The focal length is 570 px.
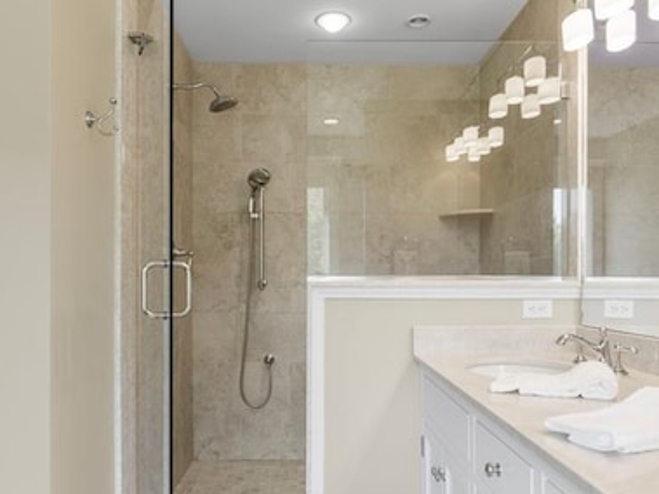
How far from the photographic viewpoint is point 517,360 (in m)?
2.12

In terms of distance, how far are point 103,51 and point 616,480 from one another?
2198 millimetres

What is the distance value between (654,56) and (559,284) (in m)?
0.88

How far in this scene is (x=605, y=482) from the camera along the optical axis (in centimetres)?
79

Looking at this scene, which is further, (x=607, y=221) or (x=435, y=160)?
(x=435, y=160)

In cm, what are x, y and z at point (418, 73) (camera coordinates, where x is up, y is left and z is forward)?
(83, -43, 280)

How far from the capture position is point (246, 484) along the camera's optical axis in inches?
124

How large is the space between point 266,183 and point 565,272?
1998mm

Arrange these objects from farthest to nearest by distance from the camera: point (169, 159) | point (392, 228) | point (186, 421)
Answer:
point (186, 421)
point (392, 228)
point (169, 159)

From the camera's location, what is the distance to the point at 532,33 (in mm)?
2764

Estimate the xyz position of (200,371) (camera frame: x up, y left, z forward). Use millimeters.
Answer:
(-817, 842, 3654)

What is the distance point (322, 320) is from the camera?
227 centimetres

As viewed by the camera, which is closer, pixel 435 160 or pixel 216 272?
pixel 435 160

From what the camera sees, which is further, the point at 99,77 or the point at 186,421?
the point at 186,421

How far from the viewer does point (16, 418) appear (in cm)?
168

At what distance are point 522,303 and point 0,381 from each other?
189 centimetres

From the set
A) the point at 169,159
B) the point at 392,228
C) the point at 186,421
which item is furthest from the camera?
the point at 186,421

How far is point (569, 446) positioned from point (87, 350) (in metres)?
1.63

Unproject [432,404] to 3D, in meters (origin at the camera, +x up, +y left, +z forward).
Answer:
(-0.56, -0.37, 1.99)

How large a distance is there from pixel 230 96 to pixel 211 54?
0.28 metres

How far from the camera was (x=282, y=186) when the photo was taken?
12.3ft

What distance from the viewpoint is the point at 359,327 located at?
7.45 feet

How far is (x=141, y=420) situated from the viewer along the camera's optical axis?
2.33m
